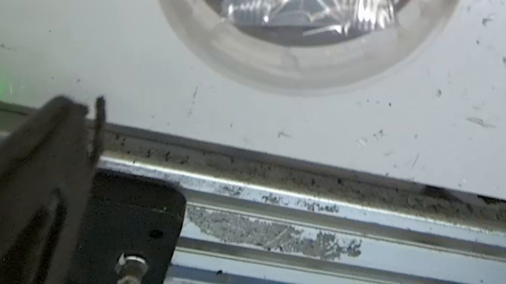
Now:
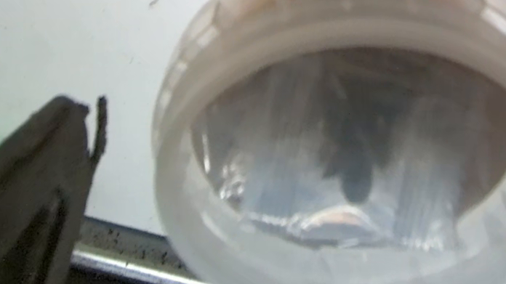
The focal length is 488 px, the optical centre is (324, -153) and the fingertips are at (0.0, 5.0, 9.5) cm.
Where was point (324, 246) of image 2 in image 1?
[292, 40]
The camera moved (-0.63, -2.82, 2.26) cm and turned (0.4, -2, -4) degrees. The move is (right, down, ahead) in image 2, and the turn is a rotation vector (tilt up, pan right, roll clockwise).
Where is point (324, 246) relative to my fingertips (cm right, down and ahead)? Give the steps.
Same point in image 1: (292, 40)
Lens distortion: small
Without the rotation = (292, 40) rotated by (-0.4, 2, 4) degrees = (295, 41)
Disparity in y = 41 - 246 = -205 px
Pixels from centre = 41 - (-153) = 194 px
Depth = (focal length * move down - pixels from centre * move ahead) / disparity = (488 * (-2.82) - 194 * 2.26) / (-205) = (-1376.16 - 438.44) / (-205) = -1814.6 / (-205) = 8.9 cm
Right of the camera ~ 0.0 cm
Down from the camera ~ 6.8 cm
Offset = (right, down, depth) - fingertips = (0.0, 6.8, 8.9) - (0.0, 5.0, 9.5) = (0.0, 1.8, -0.6) cm
If I closed now, would that point be between the fingertips? maybe
